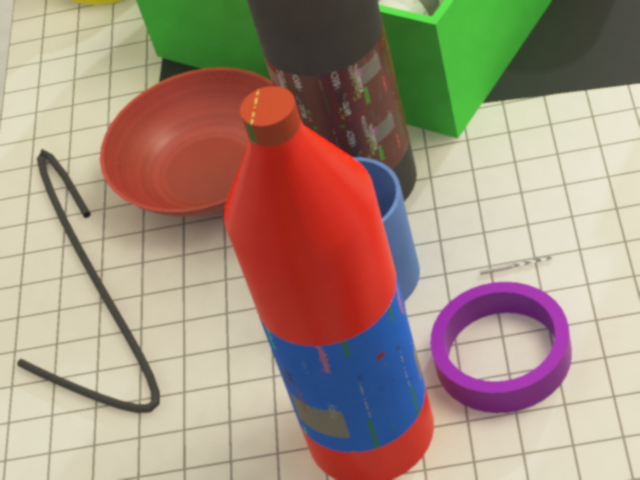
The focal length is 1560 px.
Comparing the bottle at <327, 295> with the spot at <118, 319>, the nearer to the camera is the bottle at <327, 295>.
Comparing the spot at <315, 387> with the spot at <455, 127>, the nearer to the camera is the spot at <315, 387>.
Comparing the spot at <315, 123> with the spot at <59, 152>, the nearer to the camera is the spot at <315, 123>.
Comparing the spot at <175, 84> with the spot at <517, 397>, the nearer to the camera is the spot at <517, 397>.
